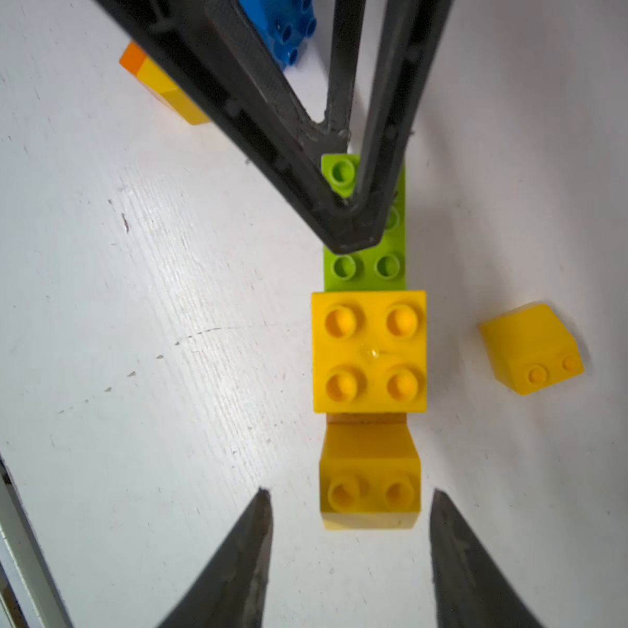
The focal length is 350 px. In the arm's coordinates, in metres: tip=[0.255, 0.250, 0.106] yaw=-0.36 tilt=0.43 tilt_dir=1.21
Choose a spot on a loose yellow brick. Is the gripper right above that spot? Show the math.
Loose yellow brick: at (529, 348)
Spot straight below the gripper: (345, 497)
Gap right in the picture ≈ 0.087 m
Gap up in the picture ≈ 0.034 m
Picture right, in the arm's axes = (cos(yaw), sin(yaw)) = (cos(-0.36), sin(-0.36)) = (0.936, -0.352)
Picture up, in the arm's axes = (-sin(yaw), cos(yaw)) = (0.352, 0.936)
Move = gap right × picture right + gap up × picture up = 0.087 × (0.936, -0.352) + 0.034 × (0.352, 0.936) = (0.093, 0.001) m
New position = tip + move = (0.255, 0.250) + (0.093, 0.001) = (0.348, 0.251) m
Length of the move = √(0.093² + 0.001²) = 0.093 m
Lined up (within 0.02 m)? 0.093 ≥ 0.02, so no
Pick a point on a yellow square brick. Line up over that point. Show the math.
Yellow square brick: at (371, 351)
Spot straight below the gripper: (345, 497)
Gap right in the picture ≈ 0.007 m
Gap up in the picture ≈ 0.041 m
Picture right, in the arm's axes = (cos(yaw), sin(yaw)) = (cos(-0.36), sin(-0.36)) = (0.936, -0.352)
Picture up, in the arm's axes = (-sin(yaw), cos(yaw)) = (0.352, 0.936)
Move = gap right × picture right + gap up × picture up = 0.007 × (0.936, -0.352) + 0.041 × (0.352, 0.936) = (0.021, 0.036) m
New position = tip + move = (0.255, 0.250) + (0.021, 0.036) = (0.276, 0.286) m
Length of the move = √(0.021² + 0.036²) = 0.042 m
Lined up before the move (within 0.02 m)? 0.042 ≥ 0.02, so no
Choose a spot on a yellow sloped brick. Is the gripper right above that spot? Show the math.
Yellow sloped brick: at (371, 473)
Spot straight below the gripper: (345, 497)
Gap right in the picture ≈ 0.007 m
Gap up in the picture ≈ 0.006 m
Picture right, in the arm's axes = (cos(yaw), sin(yaw)) = (cos(-0.36), sin(-0.36)) = (0.936, -0.352)
Picture up, in the arm's axes = (-sin(yaw), cos(yaw)) = (0.352, 0.936)
Move = gap right × picture right + gap up × picture up = 0.007 × (0.936, -0.352) + 0.006 × (0.352, 0.936) = (0.009, 0.003) m
New position = tip + move = (0.255, 0.250) + (0.009, 0.003) = (0.264, 0.253) m
Length of the move = √(0.009² + 0.003²) = 0.009 m
Lined up (within 0.02 m)? 0.009 < 0.02, so yes
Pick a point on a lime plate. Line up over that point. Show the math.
Lime plate: at (366, 268)
Spot straight below the gripper: (345, 497)
Gap right in the picture ≈ 0.006 m
Gap up in the picture ≈ 0.063 m
Picture right, in the arm's axes = (cos(yaw), sin(yaw)) = (cos(-0.36), sin(-0.36)) = (0.936, -0.352)
Picture up, in the arm's axes = (-sin(yaw), cos(yaw)) = (0.352, 0.936)
Move = gap right × picture right + gap up × picture up = 0.006 × (0.936, -0.352) + 0.063 × (0.352, 0.936) = (0.028, 0.057) m
New position = tip + move = (0.255, 0.250) + (0.028, 0.057) = (0.283, 0.307) m
Length of the move = √(0.028² + 0.057²) = 0.064 m
Lined up before the move (within 0.02 m)? 0.064 ≥ 0.02, so no
